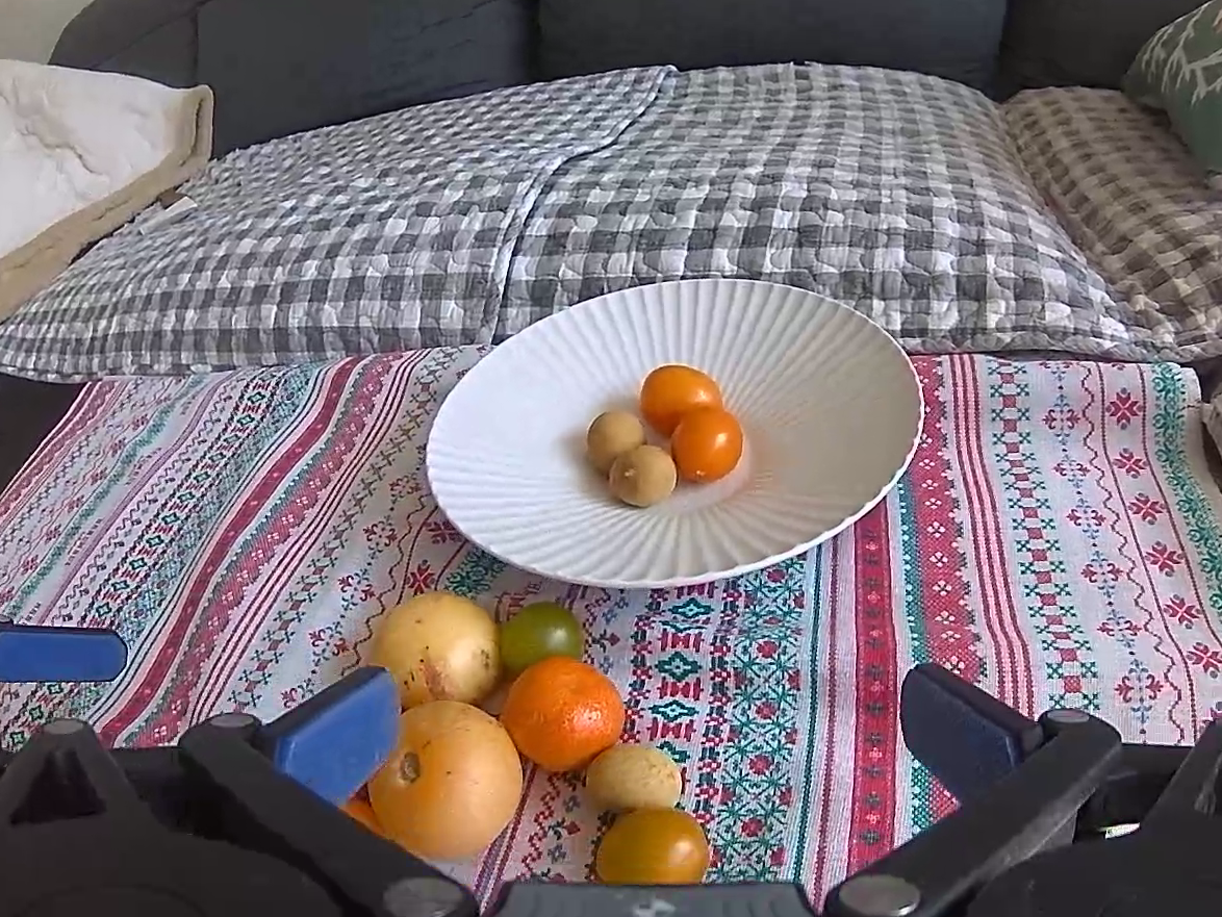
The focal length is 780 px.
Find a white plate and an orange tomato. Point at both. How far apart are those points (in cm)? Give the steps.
White plate: pixel (820, 388), depth ≈ 34.4 cm
Orange tomato: pixel (669, 392), depth ≈ 34.3 cm
Gap across the image ≈ 6.9 cm
Depth gap = 34.4 - 34.3 = 0.1 cm
Distance = √(gap across the image² + depth gap²) = √(6.9² + 0.1²) = 6.9 cm
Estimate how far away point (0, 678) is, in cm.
17.3
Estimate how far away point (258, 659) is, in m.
0.29
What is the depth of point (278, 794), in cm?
7.0
